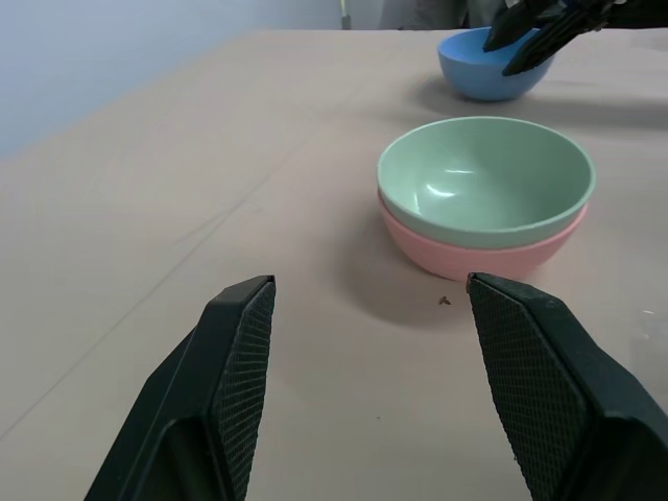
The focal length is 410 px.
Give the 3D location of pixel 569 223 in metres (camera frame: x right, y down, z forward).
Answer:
(0.131, -0.016, 0.227)

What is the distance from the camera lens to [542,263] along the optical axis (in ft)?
0.801

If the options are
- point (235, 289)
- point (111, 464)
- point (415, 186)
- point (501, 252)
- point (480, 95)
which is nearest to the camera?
point (111, 464)

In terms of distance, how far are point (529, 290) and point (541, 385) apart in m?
0.022

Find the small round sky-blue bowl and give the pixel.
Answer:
(488, 65)

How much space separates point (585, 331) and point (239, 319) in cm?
6.0

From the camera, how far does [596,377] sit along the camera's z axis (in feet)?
0.197

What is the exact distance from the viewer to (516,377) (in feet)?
0.253

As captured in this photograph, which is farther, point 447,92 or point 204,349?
point 447,92

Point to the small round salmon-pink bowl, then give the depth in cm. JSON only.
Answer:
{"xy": [471, 254], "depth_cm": 23.4}

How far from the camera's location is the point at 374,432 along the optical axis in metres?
0.201

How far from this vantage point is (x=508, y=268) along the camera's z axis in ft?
0.781

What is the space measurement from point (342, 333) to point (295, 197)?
0.514 ft

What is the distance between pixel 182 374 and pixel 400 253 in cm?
24.3

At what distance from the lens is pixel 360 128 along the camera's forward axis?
44.9 cm

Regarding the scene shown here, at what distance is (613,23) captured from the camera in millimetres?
360

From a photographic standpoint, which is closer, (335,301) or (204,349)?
(204,349)

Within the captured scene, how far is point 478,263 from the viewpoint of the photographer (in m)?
0.238

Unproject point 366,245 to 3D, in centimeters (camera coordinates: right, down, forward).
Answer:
(2.4, -0.5, 30.4)
